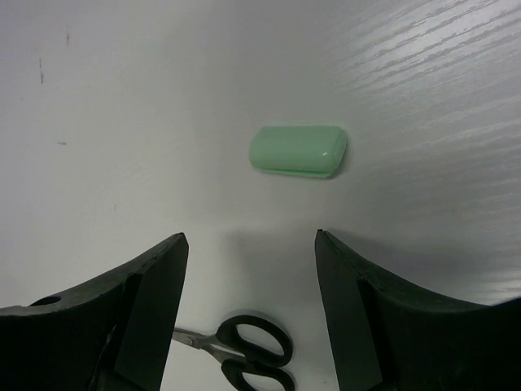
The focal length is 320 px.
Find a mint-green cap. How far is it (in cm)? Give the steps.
Pixel: (303, 151)
Opposite edges: (250, 146), (344, 152)
Size in the image = sqrt((344 - 250)**2 + (152 - 146)**2) = 94 px
Physical size ~ 4.4 cm
Distance = focal length * physical size / size in the image = 320 * 4.4 / 94 = 15.0 cm
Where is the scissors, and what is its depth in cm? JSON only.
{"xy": [239, 356], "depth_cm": 20.6}
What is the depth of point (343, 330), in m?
0.100
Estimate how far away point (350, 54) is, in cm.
13.6
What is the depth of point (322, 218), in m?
0.159
